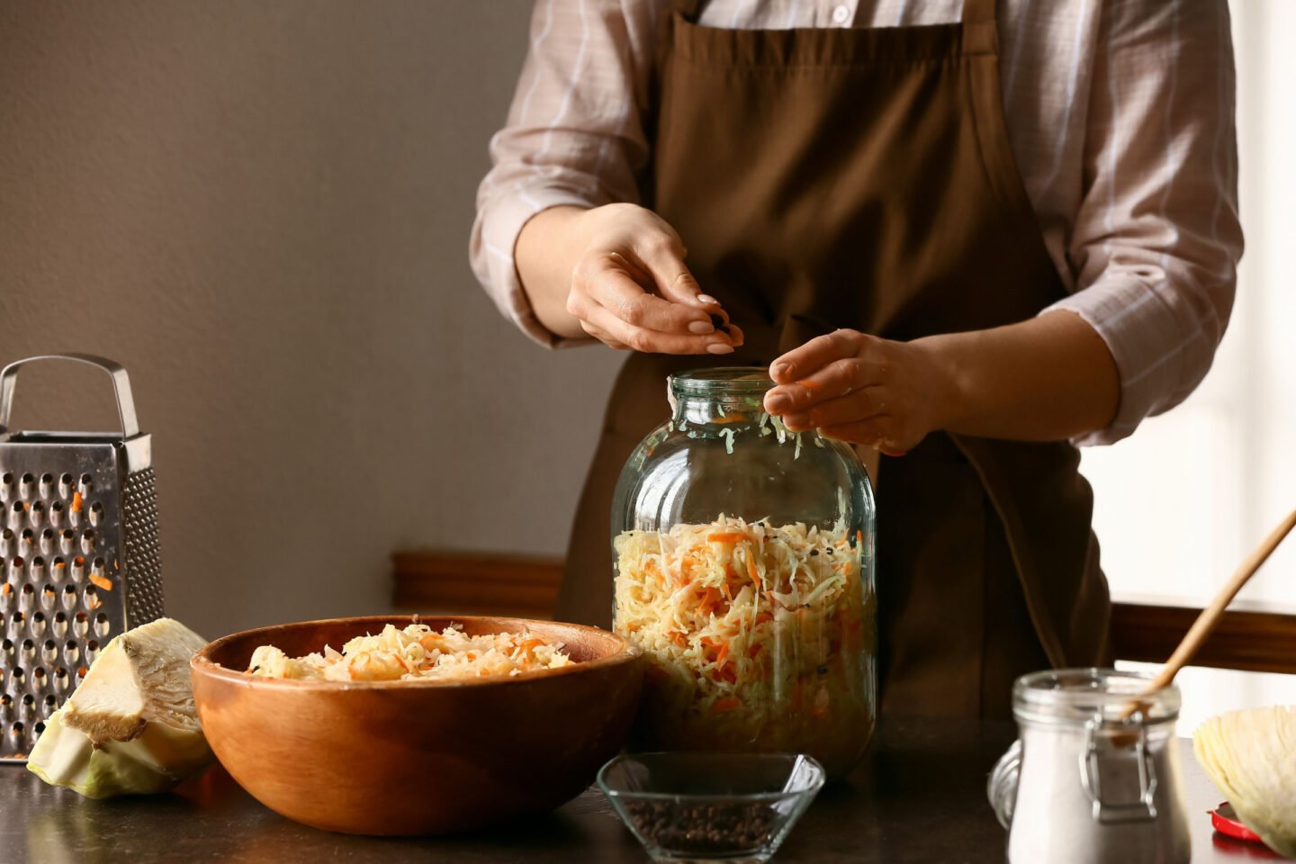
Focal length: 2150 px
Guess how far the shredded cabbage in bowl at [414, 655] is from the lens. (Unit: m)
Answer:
1.3 m
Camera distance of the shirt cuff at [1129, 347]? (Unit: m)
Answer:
1.6 m
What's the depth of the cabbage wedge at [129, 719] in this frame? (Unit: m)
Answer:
1.3 m
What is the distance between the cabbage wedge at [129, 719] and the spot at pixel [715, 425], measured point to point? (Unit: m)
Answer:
0.4 m
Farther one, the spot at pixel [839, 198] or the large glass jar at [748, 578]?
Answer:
the spot at pixel [839, 198]
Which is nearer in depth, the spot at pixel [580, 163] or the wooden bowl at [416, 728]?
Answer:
the wooden bowl at [416, 728]
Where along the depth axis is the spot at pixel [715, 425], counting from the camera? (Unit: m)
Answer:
1.4 m
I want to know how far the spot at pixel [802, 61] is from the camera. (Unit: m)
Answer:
1.8 m
